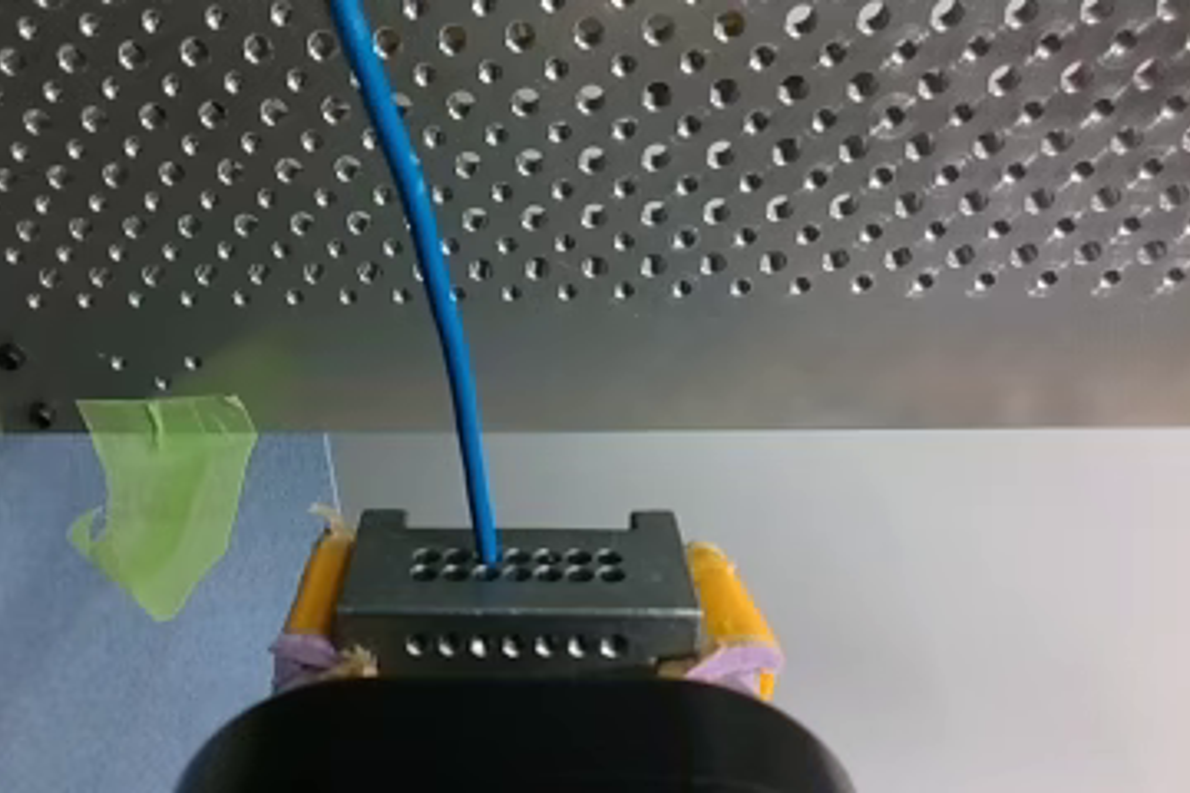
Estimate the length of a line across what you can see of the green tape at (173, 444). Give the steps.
Physical size ≈ 8.7 cm
Edge pixels: (153, 615), (170, 401)
Apparent size = √((170 - 153)² + (615 - 401)²) = 215 px
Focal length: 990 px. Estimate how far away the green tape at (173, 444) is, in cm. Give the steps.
Distance from the camera = focal length × physical size / apparent size = 990 × 8.7 / 215 = 40.1 cm
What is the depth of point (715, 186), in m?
0.32
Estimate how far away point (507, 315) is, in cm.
36.4
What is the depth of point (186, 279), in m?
0.36
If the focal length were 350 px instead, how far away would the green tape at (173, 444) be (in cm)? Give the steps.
Distance from the camera = focal length × physical size / apparent size = 350 × 8.7 / 215 = 14.2 cm
